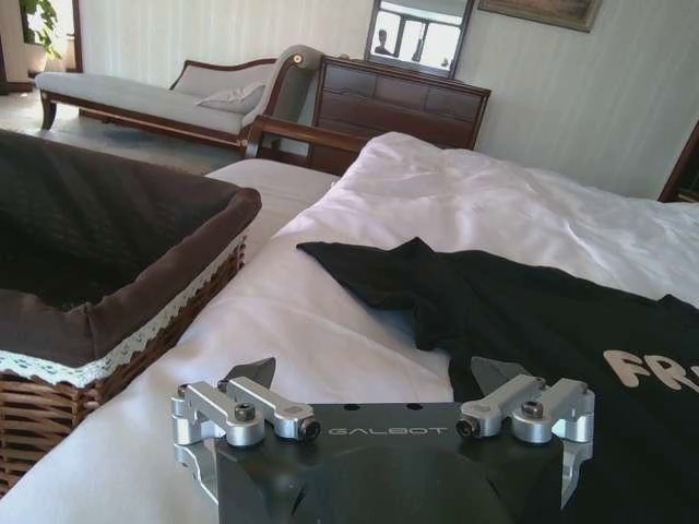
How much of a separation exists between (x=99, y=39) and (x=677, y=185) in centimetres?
433.6

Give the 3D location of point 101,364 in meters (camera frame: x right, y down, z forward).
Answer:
(-0.146, 0.056, 0.249)

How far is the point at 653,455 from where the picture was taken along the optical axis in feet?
0.900

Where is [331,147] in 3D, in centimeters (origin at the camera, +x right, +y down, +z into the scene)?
(-7.2, -44.0, 158.9)

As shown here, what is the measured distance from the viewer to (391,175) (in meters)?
0.900

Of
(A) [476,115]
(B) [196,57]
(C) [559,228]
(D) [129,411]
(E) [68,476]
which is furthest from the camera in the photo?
(B) [196,57]

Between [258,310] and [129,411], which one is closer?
[129,411]

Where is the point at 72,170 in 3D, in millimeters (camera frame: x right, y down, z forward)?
(-327, -113, 502)

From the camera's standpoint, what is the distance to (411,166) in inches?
40.32

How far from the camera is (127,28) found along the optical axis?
10.365 ft

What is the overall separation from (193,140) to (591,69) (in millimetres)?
2773

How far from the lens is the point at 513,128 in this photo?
3123 mm

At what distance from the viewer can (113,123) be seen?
3.267 meters

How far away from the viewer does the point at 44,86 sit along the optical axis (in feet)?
8.941

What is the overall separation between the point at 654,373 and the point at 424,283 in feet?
0.701

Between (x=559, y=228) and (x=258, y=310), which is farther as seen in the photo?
(x=559, y=228)

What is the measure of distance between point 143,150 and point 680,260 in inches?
117.66

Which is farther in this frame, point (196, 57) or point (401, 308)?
point (196, 57)

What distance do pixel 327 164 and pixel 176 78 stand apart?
1.402 meters

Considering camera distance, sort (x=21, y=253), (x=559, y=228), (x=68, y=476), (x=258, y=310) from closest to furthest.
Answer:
(x=68, y=476) → (x=258, y=310) → (x=21, y=253) → (x=559, y=228)

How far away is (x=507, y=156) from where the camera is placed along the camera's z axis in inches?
126.30

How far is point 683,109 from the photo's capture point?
2927 millimetres

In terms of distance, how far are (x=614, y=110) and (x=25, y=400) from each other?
11.829 ft
